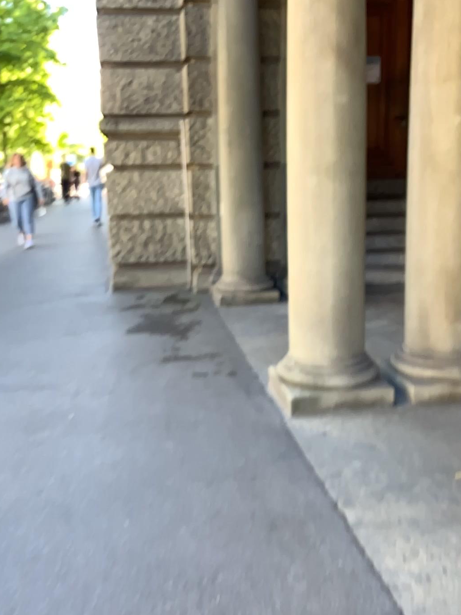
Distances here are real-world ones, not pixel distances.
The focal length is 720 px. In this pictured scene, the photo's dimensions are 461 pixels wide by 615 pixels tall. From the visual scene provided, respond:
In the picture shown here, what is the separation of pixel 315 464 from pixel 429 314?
4.16ft

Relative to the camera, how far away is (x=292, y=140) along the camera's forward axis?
367cm

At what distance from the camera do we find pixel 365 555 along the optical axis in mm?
2478

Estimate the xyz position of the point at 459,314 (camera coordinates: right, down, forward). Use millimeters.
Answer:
(1251, 37, 3921)

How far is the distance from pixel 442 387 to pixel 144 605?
7.26ft

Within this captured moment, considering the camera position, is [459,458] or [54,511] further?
[459,458]

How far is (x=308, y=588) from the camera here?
2308 mm

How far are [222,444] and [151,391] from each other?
95cm

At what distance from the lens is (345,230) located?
380 centimetres

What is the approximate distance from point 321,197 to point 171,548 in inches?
76.2

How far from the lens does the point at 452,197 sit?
12.4 feet

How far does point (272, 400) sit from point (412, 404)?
2.52ft

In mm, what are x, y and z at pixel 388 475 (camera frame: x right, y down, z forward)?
(676, 712, 3073)

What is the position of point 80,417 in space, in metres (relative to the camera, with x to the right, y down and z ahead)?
(-0.81, 0.60, 3.96)

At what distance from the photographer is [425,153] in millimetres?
3823

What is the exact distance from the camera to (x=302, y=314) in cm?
387

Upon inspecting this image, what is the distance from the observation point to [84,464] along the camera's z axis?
3.36m

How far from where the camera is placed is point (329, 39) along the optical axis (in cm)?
357

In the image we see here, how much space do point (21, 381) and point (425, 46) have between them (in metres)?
3.11
